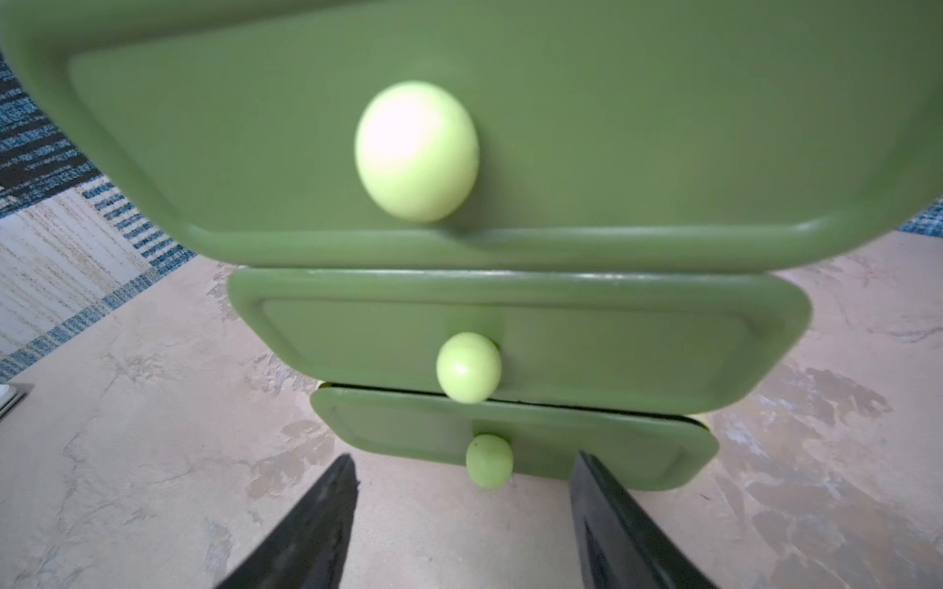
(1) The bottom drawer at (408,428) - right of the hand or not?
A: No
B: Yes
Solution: A: No
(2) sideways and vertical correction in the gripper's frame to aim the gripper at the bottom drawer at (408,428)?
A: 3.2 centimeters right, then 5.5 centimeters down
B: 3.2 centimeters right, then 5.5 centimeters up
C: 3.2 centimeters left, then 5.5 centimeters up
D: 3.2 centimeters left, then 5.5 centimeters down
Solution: D: 3.2 centimeters left, then 5.5 centimeters down
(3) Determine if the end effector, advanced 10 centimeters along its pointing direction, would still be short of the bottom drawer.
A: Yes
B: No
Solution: B: No
